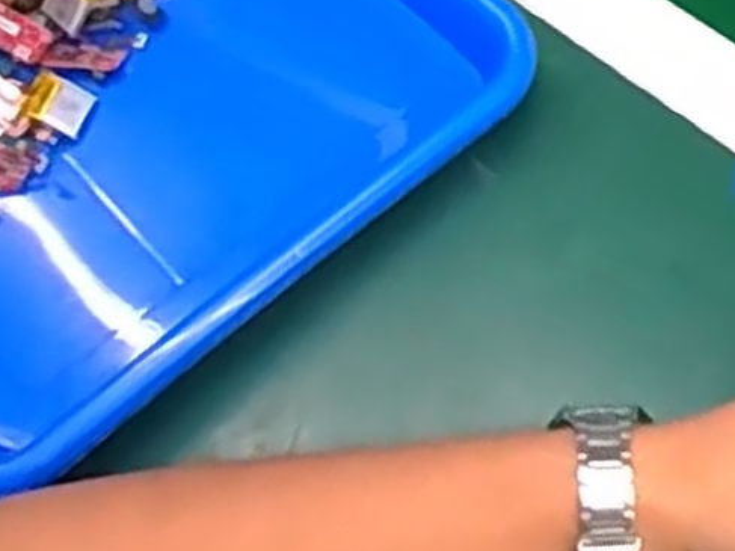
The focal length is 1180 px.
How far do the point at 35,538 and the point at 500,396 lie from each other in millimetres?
157

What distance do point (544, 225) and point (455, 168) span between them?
0.125ft

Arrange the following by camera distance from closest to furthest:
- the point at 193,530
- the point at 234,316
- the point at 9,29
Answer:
the point at 193,530, the point at 234,316, the point at 9,29

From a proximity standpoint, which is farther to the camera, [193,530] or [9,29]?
[9,29]

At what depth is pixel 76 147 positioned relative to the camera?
45.5 cm

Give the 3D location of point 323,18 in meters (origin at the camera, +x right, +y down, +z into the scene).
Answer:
(-0.017, -0.103, 0.473)

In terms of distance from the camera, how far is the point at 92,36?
46.7 cm

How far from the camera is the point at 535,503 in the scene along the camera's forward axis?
0.33 metres

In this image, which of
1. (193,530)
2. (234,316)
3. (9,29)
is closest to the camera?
(193,530)

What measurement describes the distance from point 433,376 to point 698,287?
0.328ft

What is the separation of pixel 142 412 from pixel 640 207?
0.18 metres

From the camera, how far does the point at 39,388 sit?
1.363ft

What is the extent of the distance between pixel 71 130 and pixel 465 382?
174mm

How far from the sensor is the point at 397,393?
41.8cm

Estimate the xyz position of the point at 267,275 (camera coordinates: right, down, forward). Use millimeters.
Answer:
(-31, -1, 401)

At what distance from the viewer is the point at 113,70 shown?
466mm

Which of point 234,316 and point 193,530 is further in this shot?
point 234,316

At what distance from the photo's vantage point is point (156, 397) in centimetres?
39.5

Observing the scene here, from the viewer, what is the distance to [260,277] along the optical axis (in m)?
0.40

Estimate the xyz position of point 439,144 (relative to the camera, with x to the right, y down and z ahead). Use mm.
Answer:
(26, -47, 415)

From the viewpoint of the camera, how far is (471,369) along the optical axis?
1.379ft

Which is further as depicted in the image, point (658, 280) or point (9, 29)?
point (9, 29)

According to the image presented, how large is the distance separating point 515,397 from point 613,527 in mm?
102
